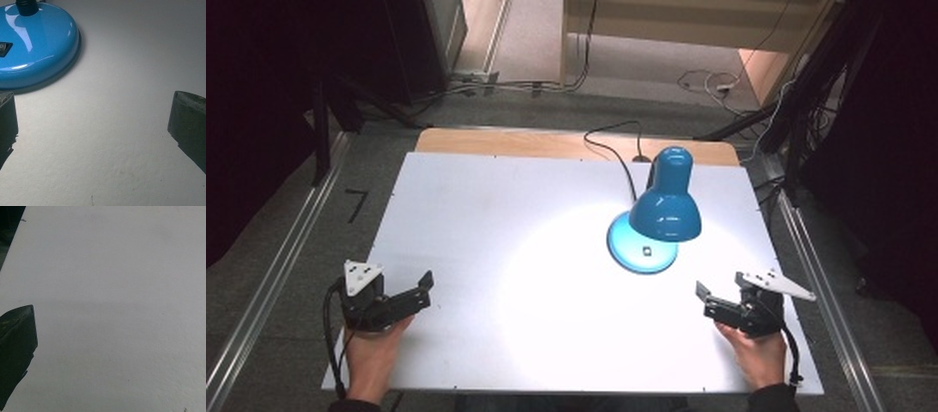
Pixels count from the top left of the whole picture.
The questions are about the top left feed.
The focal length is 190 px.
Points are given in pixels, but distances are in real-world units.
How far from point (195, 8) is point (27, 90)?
0.830 feet

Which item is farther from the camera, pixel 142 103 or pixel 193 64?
pixel 193 64

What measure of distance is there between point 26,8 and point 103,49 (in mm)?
103

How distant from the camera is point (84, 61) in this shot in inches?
8.23

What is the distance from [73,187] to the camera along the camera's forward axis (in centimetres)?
13.4

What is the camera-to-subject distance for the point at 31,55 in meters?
0.18

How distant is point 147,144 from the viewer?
15.7 centimetres

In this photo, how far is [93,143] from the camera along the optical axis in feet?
0.51

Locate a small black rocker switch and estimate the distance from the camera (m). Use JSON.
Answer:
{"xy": [1, 48], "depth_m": 0.179}

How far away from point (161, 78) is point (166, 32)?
7.9cm

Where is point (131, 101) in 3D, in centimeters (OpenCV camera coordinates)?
(2.6, -0.1, 18.0)

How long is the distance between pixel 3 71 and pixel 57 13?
103 mm

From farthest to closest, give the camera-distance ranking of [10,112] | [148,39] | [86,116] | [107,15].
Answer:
[107,15], [148,39], [86,116], [10,112]

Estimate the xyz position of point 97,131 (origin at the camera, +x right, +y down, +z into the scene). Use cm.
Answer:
(-0.5, 2.5, 16.1)

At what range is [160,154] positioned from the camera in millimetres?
152

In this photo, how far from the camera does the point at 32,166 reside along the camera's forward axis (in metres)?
0.14

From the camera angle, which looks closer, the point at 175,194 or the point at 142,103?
the point at 175,194

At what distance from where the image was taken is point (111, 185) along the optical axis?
137 mm
